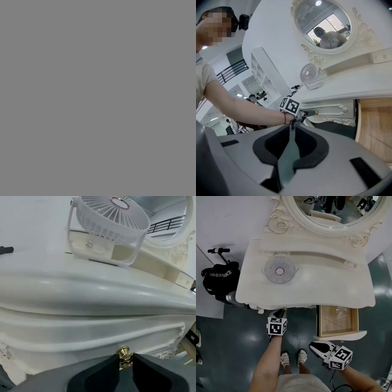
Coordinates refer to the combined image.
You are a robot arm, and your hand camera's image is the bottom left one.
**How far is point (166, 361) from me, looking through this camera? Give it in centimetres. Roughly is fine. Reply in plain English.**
Maybe 5 cm.

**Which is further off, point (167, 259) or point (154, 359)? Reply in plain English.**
Point (167, 259) is deeper.

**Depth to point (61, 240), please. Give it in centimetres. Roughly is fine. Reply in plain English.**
Roughly 35 cm.

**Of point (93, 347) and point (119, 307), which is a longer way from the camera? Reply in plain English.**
Point (93, 347) is farther.

